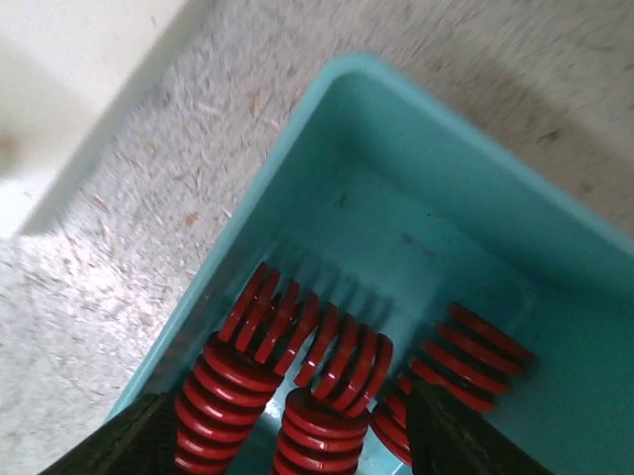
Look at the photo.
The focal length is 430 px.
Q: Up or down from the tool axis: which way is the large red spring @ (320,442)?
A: The gripper should go down.
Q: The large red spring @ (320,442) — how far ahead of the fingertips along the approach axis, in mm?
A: Roughly 26 millimetres ahead of the tips.
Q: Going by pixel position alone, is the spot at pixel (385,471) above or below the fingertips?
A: In the picture, the spot at pixel (385,471) is below the fingertips.
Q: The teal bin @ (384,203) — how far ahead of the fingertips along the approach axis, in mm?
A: Roughly 75 millimetres ahead of the tips.
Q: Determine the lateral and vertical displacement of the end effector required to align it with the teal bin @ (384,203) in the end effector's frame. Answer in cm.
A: You'd move 3.5 centimetres right and 2.3 centimetres up.
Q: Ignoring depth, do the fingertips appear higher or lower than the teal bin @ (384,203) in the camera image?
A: In the camera image, the fingertips appear lower than the teal bin @ (384,203).
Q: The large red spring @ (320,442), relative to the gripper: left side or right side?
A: For the large red spring @ (320,442), it's right.
